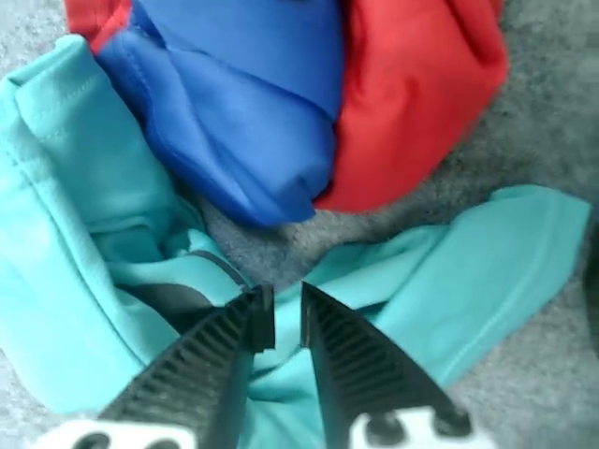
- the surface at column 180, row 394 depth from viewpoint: 3.4 inches
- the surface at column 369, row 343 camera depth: 4.0 inches
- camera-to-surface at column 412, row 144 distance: 5.4 inches
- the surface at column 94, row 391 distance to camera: 5.7 inches
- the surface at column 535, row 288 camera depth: 5.8 inches
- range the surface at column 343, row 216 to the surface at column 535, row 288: 3.0 inches
